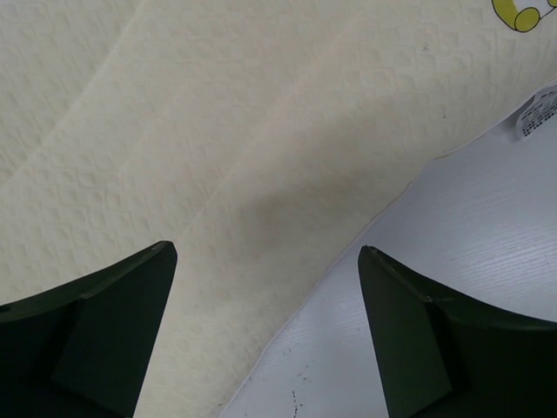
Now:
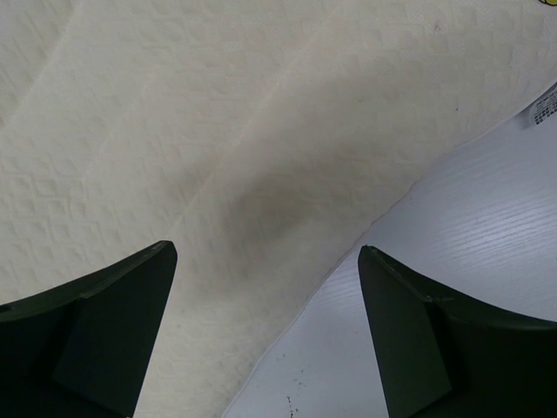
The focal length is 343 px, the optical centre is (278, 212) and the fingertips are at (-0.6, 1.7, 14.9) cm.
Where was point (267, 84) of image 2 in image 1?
[282, 93]
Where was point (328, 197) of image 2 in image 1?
[332, 191]
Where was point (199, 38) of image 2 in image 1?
[226, 56]
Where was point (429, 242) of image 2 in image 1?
[426, 244]
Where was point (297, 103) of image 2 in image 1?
[306, 109]
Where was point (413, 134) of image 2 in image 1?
[407, 137]
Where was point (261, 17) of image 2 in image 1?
[278, 38]
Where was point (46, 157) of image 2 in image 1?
[89, 154]
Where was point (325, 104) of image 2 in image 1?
[331, 111]
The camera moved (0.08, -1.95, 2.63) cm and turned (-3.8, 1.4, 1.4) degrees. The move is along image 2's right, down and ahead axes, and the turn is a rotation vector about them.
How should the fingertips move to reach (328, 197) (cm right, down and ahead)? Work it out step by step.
Match in image 1: (332, 191)
Lens distortion: small
Corrected for the turn = (332, 191) rotated by (3.8, -1.4, -1.4) degrees = (323, 167)
Shift in y = 167 - 197 = -30 px
Pixels from centre = 167 - 212 = -45 px
Depth = (focal length · move down - pixels from centre · move ahead) / shift = (343 · (-1.95) - (-45) · 2.63) / (-30) = (-668.85 - (-118.35)) / (-30) = -550.5 / (-30) = 18.4 cm
Right of the camera = (x - centre x) · depth / focal length = (328 - 278) · 18.4 / 343 = 2.7 cm
Down from the camera = (y - centre y) · depth / focal length = (197 - 212) · 18.4 / 343 = -0.8 cm
From the fingertips = (right, down, depth) - fingertips = (2.7, -0.8, 18.4) - (-0.6, 1.7, 14.9) = (3.3, -2.5, 3.5) cm
Would closing now pinch that exact spot? no
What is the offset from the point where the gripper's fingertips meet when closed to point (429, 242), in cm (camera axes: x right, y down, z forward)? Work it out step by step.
Match in image 1: (426, 244)
Lens distortion: small
Corrected for the turn = (426, 244) rotated by (3.8, -1.4, -1.4) degrees = (416, 217)
Shift in y = 217 - 242 = -25 px
Pixels from centre = 217 - 212 = 5 px
Depth = (focal length · move down - pixels from centre · move ahead) / shift = (343 · (-1.95) - 5 · 2.63) / (-25) = (-668.85 - 13.15) / (-25) = -682 / (-25) = 27.3 cm
Right of the camera = (x - centre x) · depth / focal length = (429 - 278) · 27.3 / 343 = 12.0 cm
Down from the camera = (y - centre y) · depth / focal length = (242 - 212) · 27.3 / 343 = 2.4 cm
From the fingertips = (right, down, depth) - fingertips = (12.0, 2.4, 27.3) - (-0.6, 1.7, 14.9) = (12.6, 0.7, 12.4) cm
Would closing now pinch that exact spot? no
